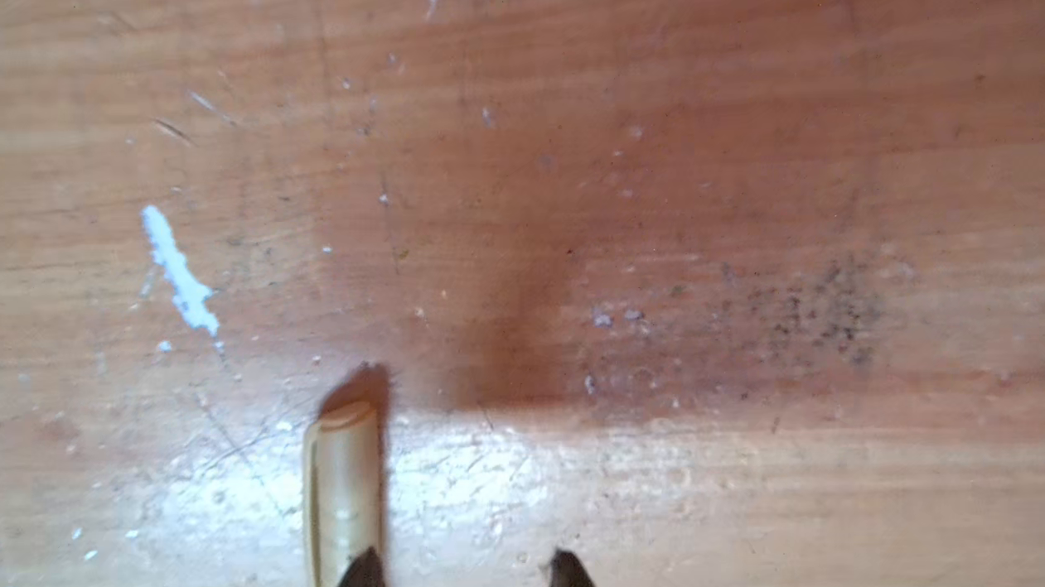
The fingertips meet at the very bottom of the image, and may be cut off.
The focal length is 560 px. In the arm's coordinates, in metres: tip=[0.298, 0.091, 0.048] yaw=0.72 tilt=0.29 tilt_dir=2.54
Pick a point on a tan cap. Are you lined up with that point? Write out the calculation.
Tan cap: pixel (346, 481)
Where the gripper would land: (468, 471)
Error right in the picture ~ -0.026 m
Error up in the picture ~ 0.002 m
Picture right, in the arm's axes = (cos(yaw), sin(yaw)) = (cos(0.72), sin(0.72)) = (0.752, 0.659)
Picture up, in the arm's axes = (-sin(yaw), cos(yaw)) = (-0.659, 0.752)
Move = error right * picture right + error up * picture up = -0.026 * (0.752, 0.659) + 0.002 * (-0.659, 0.752) = (-0.021, -0.016) m
Goal = tip + move = (0.298, 0.091) + (-0.021, -0.016) = (0.277, 0.075) m
Length of the move = sqrt((-0.021)**2 + (-0.016)**2) = 0.026 m
Lined up (within 0.02 m)? 0.026 >= 0.02, so no
